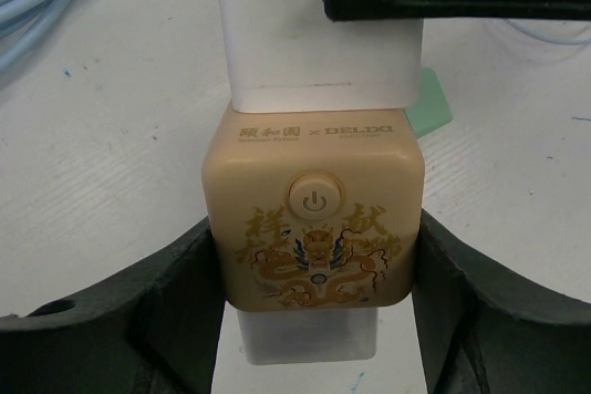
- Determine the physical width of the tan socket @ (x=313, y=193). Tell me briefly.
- Just about 53 mm.
